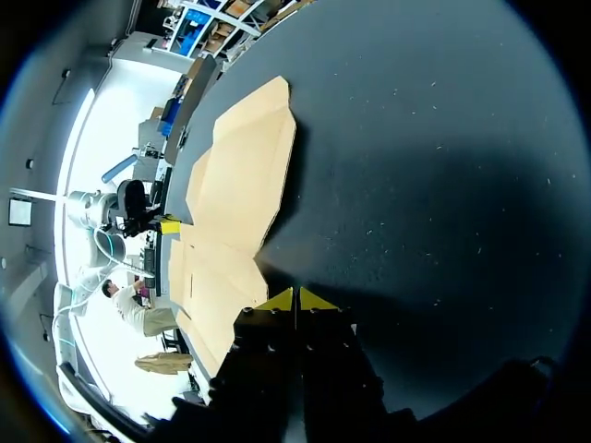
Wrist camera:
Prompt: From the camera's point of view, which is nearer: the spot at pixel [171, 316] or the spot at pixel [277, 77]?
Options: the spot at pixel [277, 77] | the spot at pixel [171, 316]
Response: the spot at pixel [277, 77]

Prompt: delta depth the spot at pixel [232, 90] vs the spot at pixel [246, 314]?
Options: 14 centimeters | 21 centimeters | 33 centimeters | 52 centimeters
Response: 21 centimeters

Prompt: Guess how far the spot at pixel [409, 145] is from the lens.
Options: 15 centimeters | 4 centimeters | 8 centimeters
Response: 8 centimeters

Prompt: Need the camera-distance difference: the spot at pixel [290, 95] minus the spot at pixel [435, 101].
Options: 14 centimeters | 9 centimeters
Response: 9 centimeters

